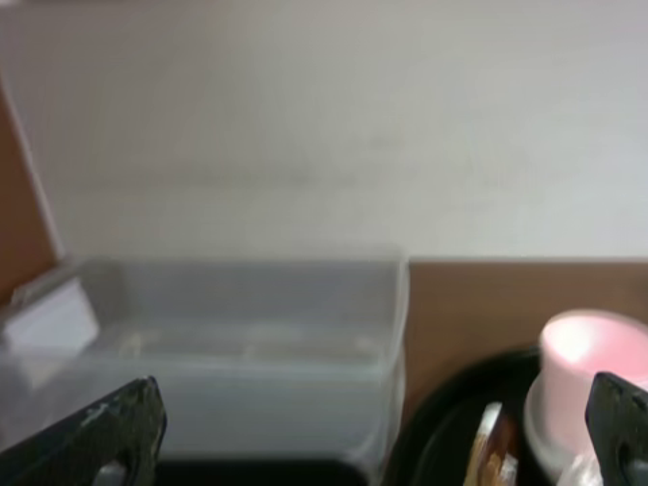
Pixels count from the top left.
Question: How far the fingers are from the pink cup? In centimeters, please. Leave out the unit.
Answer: 27.8

